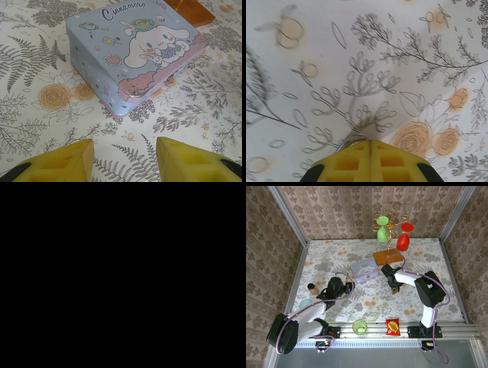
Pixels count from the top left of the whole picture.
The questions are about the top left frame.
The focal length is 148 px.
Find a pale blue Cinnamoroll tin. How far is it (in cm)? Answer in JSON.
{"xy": [128, 48], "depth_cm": 17.2}
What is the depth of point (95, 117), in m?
0.199
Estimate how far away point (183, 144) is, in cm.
7.8
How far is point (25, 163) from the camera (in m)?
0.064
